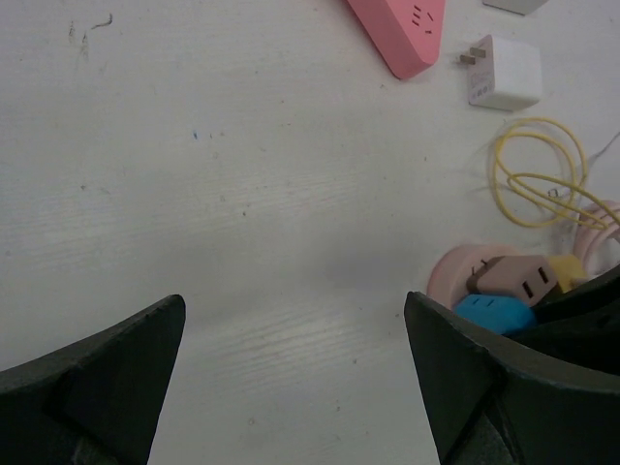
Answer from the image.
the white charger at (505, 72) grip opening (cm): 6
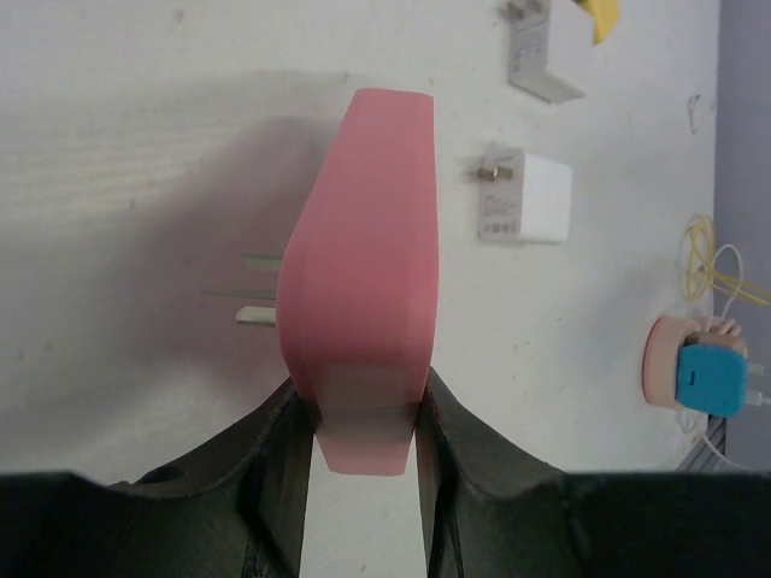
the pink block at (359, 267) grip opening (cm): 3
